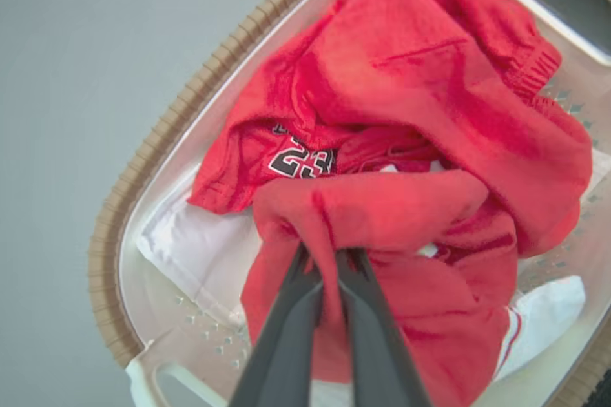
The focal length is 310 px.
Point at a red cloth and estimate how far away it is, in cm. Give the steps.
Pixel: (400, 86)
Edge pixels: (241, 93), (536, 254)
Size in the image = sqrt((536 - 241)^2 + (254 - 93)^2) = 336 px
True size ≈ 19.1 cm
Distance from the camera = focal length * true size / size in the image = 310 * 19.1 / 336 = 17.6 cm
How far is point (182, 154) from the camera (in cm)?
16.3
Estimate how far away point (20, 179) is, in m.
0.30
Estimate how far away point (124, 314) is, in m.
0.14
